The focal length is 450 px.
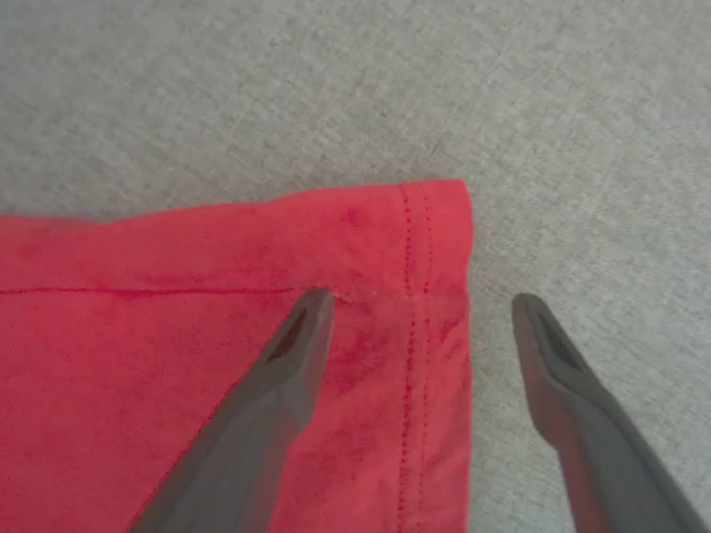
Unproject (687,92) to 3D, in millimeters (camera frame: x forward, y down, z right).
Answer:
(134, -57, 108)

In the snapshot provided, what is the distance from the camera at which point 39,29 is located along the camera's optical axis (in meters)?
0.121

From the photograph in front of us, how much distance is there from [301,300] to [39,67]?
0.302 ft

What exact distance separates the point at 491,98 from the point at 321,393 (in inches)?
3.78

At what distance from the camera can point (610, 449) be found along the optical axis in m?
0.066

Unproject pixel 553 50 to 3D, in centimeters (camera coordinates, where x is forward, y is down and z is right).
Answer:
(13.1, -6.6, 6.0)

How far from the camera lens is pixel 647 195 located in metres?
0.133

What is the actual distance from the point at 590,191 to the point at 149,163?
0.409 ft

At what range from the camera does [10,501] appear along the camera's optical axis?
11.7 cm

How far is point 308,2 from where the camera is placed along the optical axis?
12.6 cm

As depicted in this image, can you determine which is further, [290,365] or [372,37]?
[372,37]

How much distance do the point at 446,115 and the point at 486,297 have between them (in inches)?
2.12

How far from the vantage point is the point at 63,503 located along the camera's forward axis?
0.117 m

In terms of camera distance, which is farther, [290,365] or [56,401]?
[56,401]

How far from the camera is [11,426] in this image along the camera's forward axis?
117 mm

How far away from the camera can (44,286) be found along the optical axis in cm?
11.7

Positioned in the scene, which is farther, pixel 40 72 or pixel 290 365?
pixel 40 72

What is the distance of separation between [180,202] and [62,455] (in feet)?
0.223

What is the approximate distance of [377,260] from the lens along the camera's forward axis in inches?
4.66

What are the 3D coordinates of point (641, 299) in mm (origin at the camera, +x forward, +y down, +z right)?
(132, 10, 89)

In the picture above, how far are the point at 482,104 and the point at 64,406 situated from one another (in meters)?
0.135
